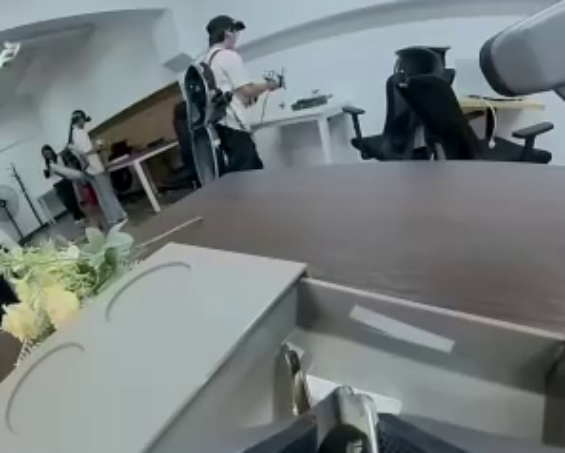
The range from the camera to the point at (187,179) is 335.3 centimetres.
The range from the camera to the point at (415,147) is 177.5 centimetres.
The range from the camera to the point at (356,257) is 28.1 centimetres.
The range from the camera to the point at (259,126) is 254.6 centimetres.
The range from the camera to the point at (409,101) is 134.4 centimetres.
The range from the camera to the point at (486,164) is 42.8 centimetres.
